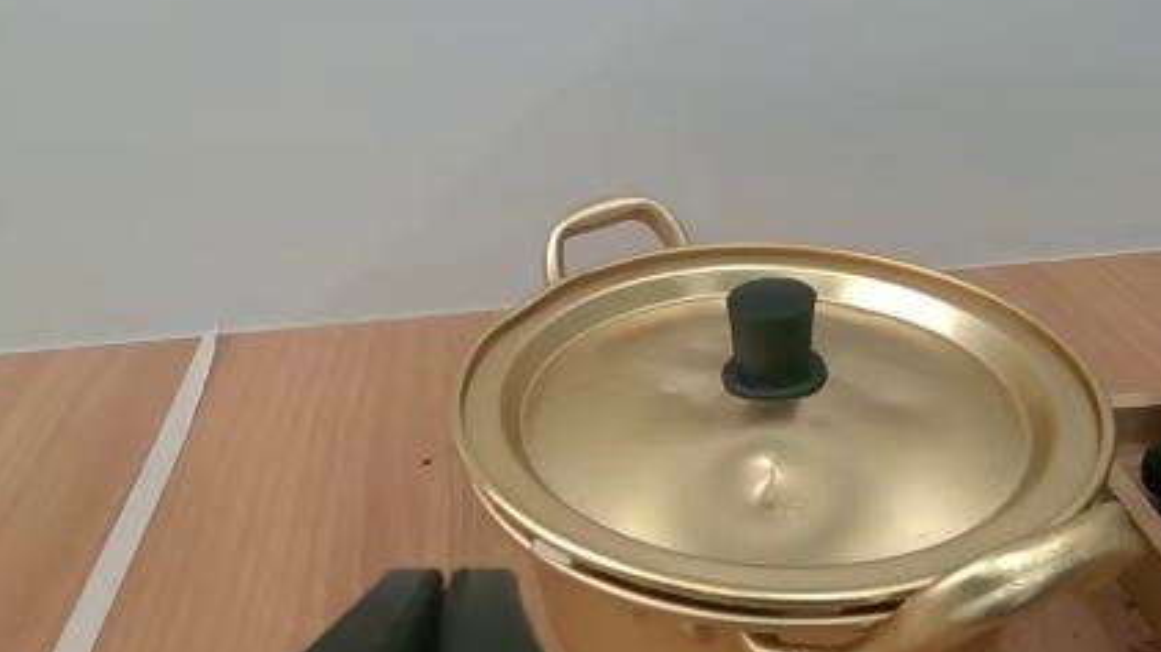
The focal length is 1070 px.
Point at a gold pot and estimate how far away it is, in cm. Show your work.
Position in the image: (785, 491)
Edge pixels: (455, 419), (1104, 580)
Apparent span = √((1104 - 455)² + (580 - 419)²) = 669 px
Real span ≈ 15.9 cm
Distance from the camera = focal length × real span / apparent span = 1070 × 15.9 / 669 = 25.4 cm
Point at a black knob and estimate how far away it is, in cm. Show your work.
Position in the image: (774, 364)
Edge pixels: (775, 279), (775, 397)
Apparent span = 397 - 279 = 118 px
Real span ≈ 3.1 cm
Distance from the camera = focal length × real span / apparent span = 1070 × 3.1 / 118 = 28.1 cm
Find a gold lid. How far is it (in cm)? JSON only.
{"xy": [950, 436], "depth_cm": 26.4}
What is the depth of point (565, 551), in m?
0.24
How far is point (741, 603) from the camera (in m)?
0.22
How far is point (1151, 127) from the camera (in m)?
0.47
